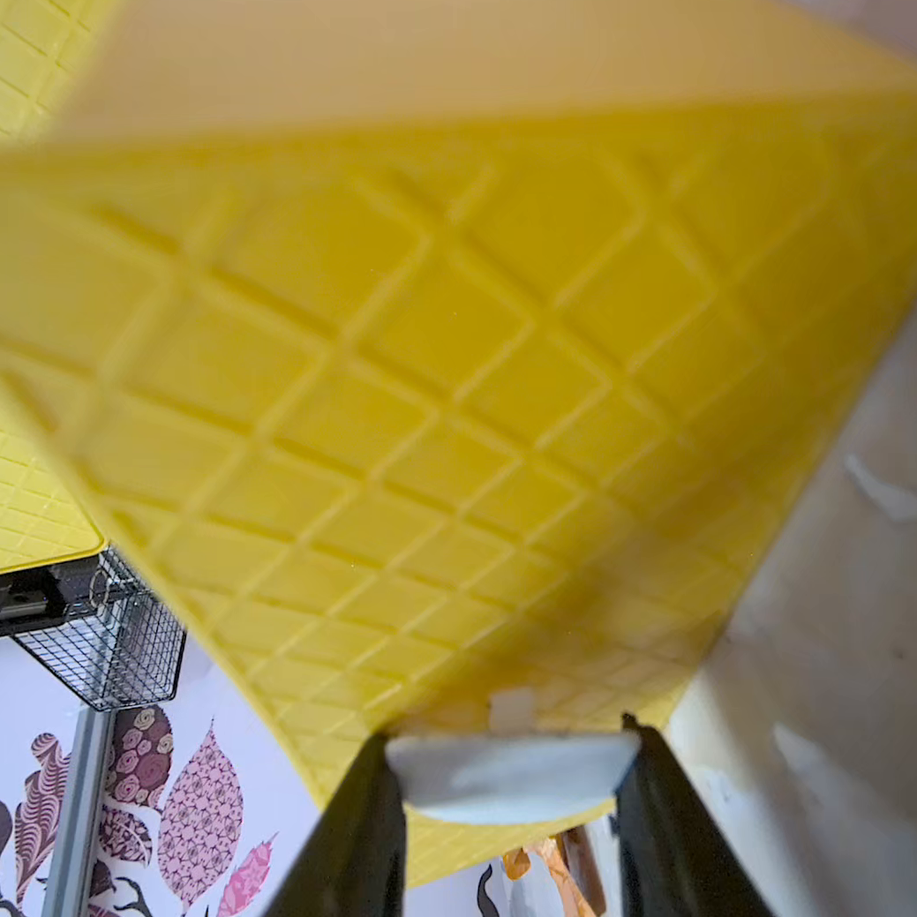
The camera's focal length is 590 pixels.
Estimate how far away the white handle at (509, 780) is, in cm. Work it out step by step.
Real size ≈ 3.1 cm
Edges: (399, 783), (624, 777)
Apparent size = √((624 − 399)² + (783 − 777)²) = 225 px
Distance from the camera = focal length × real size ÷ apparent size = 590 × 3.1 ÷ 225 = 8.1 cm
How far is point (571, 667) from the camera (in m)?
0.083
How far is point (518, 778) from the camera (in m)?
0.083
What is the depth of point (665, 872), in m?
0.074
